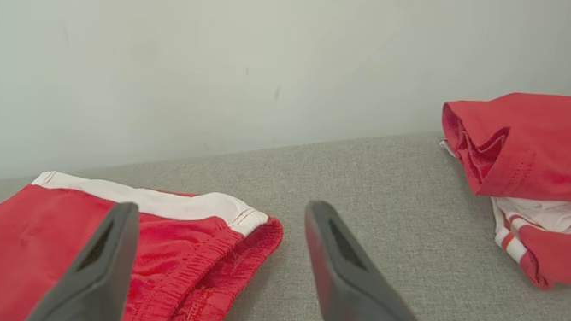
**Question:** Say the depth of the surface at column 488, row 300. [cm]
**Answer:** ~23.3 centimetres.

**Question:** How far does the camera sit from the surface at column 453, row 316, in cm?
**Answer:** ~22.8 centimetres.

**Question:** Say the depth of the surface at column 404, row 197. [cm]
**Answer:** ~31.6 centimetres.

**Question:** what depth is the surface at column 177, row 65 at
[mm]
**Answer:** ~533 millimetres.

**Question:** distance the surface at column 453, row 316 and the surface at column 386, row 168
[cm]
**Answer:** ~15.0 centimetres.

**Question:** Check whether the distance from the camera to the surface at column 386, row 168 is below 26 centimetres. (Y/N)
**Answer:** N.

